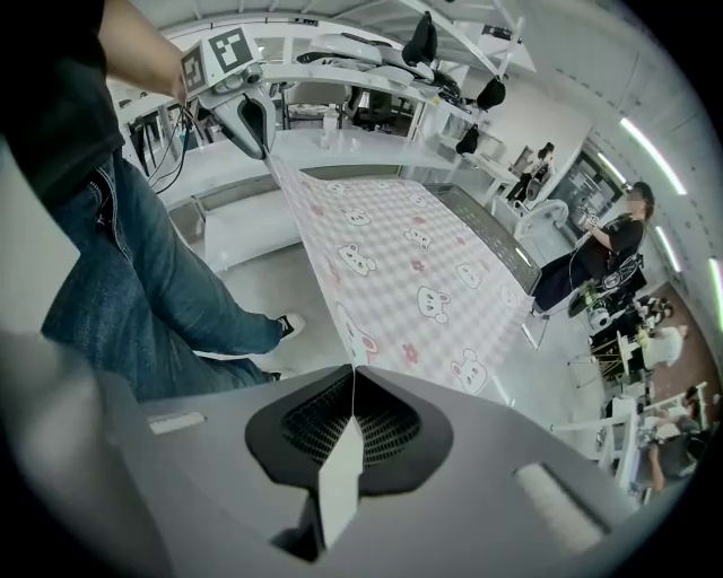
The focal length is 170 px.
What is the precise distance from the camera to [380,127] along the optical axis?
1.479 m

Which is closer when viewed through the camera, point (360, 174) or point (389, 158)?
point (389, 158)

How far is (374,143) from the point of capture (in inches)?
40.14

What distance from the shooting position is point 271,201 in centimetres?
117.3

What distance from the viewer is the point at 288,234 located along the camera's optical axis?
1066 mm

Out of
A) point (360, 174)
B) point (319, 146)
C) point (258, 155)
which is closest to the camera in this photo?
point (258, 155)

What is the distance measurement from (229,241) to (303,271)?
54.1 cm

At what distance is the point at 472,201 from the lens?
0.756 m

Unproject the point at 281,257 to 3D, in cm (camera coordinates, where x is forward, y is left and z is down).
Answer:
(118.4, 57.9, -19.4)

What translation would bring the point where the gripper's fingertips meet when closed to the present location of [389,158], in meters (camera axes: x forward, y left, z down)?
(0.825, -0.187, -0.849)

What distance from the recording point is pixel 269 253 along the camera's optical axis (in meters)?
1.187

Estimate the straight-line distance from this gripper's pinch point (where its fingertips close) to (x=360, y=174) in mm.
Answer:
1878

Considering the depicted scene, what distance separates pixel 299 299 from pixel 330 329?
0.901 ft

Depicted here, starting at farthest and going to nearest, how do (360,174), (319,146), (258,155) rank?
(360,174) > (319,146) > (258,155)

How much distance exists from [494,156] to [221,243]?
15.580 feet

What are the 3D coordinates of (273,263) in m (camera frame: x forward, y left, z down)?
(1.149, 0.624, -0.149)

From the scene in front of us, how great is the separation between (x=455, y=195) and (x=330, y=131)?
0.711 metres

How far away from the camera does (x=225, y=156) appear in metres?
0.606

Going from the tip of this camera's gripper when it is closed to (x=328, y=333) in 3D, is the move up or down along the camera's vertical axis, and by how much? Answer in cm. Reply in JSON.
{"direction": "down", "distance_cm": 23.7}

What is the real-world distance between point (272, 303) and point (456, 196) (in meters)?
1.213

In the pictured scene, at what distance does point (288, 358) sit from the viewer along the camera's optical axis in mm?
854

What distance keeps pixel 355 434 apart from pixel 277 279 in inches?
40.66

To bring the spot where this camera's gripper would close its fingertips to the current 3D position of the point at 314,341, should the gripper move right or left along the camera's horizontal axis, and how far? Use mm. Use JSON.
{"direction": "left", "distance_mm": 256}

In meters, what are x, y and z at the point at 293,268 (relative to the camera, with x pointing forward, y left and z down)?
(1.159, 0.477, -0.115)

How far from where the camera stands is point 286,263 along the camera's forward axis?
1.168 m

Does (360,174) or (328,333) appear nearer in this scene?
(328,333)
